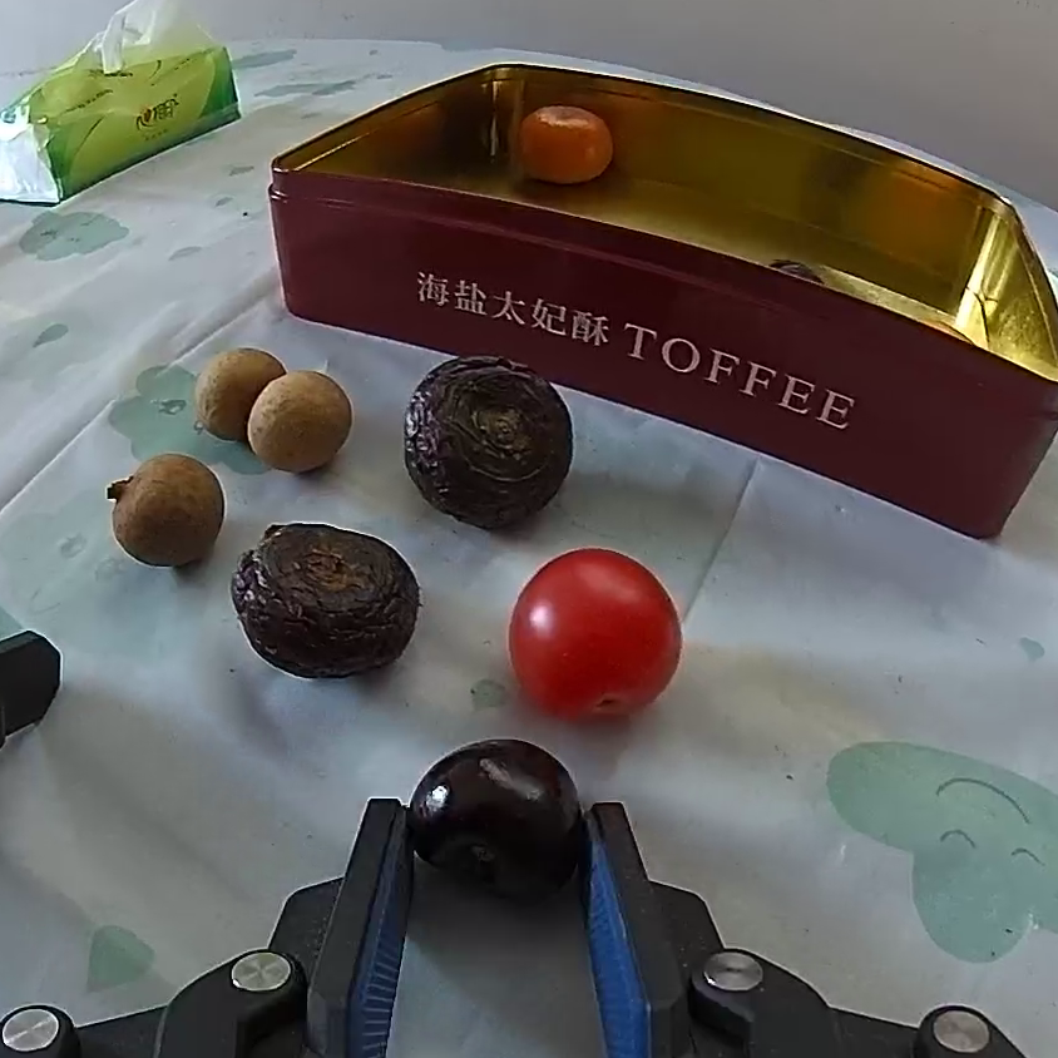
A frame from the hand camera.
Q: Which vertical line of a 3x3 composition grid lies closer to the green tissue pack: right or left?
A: Left
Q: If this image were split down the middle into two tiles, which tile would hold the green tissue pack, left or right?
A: Left
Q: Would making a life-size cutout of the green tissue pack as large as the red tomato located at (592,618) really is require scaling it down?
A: Yes
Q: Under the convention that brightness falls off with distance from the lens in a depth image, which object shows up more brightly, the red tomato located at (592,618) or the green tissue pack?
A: The red tomato
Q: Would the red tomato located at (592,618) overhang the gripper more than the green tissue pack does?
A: No
